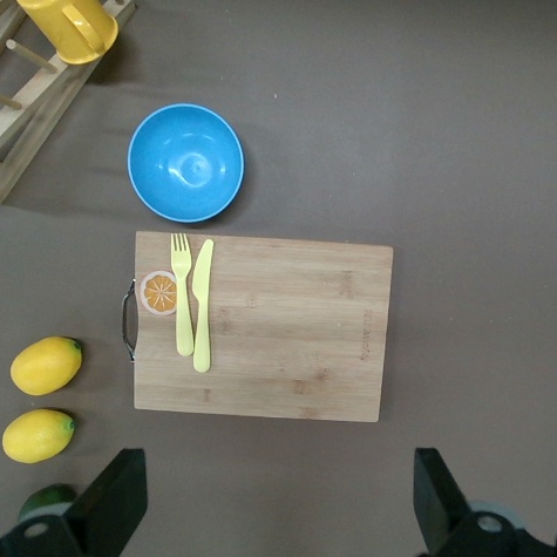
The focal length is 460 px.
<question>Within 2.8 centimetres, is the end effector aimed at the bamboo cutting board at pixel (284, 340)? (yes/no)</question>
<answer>No</answer>
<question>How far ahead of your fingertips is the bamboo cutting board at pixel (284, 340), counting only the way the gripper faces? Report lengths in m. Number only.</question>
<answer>0.430</answer>
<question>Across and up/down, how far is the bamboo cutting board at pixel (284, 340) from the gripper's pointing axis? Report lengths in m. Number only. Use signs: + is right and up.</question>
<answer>(-0.024, -0.046)</answer>
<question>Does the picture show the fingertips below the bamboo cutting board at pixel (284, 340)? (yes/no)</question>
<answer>Yes</answer>
